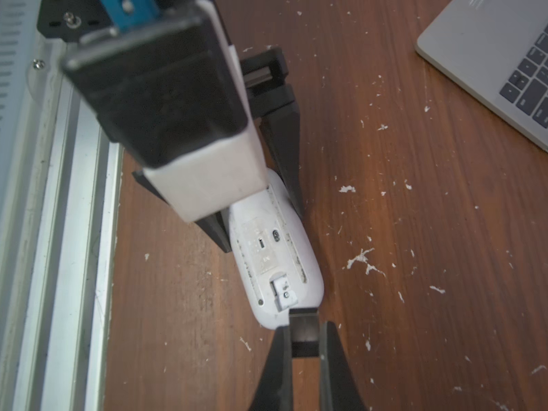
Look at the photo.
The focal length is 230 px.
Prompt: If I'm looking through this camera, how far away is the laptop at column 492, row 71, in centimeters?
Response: 20.5cm.

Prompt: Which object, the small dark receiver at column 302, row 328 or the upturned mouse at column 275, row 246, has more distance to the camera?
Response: The upturned mouse.

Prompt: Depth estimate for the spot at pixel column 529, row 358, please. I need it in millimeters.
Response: 155mm.

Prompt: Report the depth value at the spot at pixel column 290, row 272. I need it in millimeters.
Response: 160mm.

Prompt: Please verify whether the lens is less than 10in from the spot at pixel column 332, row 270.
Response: Yes.

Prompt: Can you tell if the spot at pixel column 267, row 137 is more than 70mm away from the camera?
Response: Yes.

